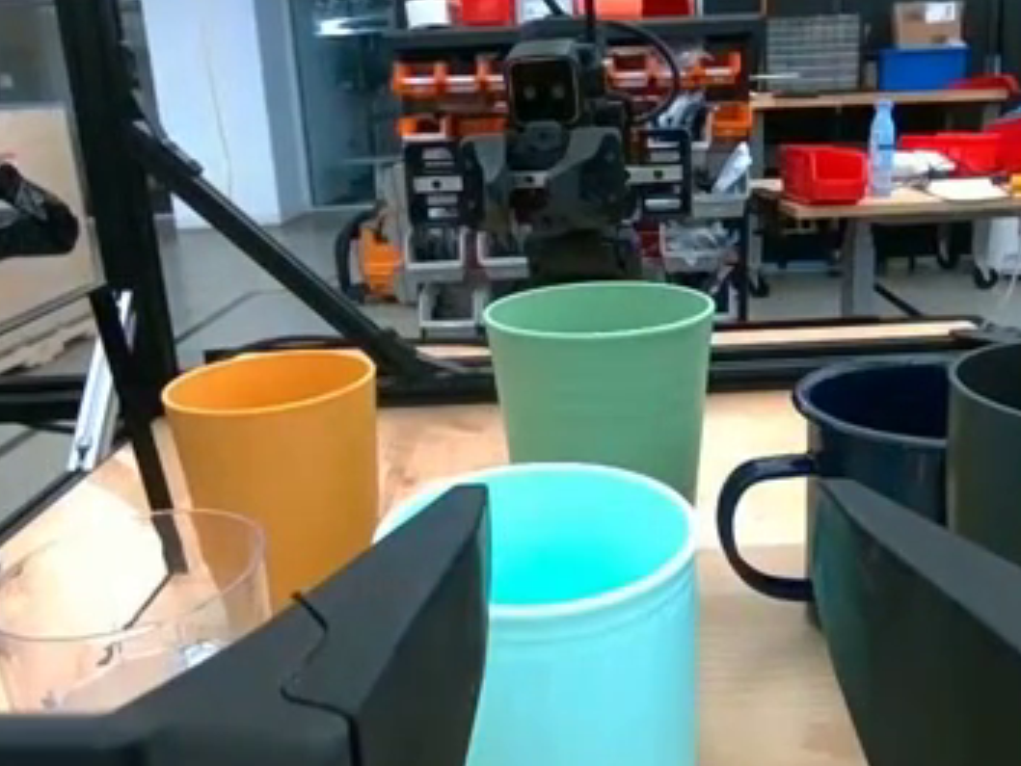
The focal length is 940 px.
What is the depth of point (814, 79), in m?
4.39
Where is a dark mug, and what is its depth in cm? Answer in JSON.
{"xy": [874, 403], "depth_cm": 38.1}
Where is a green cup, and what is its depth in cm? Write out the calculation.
Position in the image: (597, 342)
Edges: (496, 372), (703, 393)
Apparent size = sqrt((703 - 496)**2 + (393 - 372)**2) = 208 px
Real size ~ 7.4 cm
Depth = focal length * real size / apparent size = 940 * 7.4 / 208 = 33.4 cm
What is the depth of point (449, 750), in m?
0.08
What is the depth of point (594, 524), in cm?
28.1
